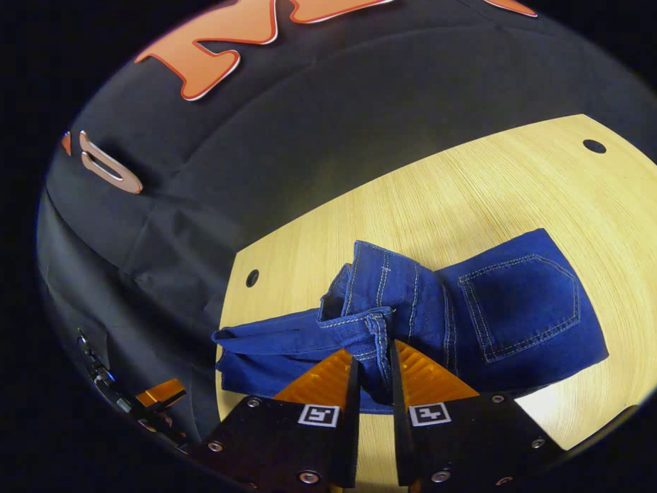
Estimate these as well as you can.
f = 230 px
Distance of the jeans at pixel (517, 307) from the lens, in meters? 0.146
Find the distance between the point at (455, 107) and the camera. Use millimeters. 272
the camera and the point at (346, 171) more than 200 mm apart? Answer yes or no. Yes.
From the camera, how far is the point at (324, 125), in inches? 12.5
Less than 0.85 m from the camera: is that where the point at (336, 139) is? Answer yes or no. Yes.
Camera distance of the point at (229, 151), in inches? 13.6
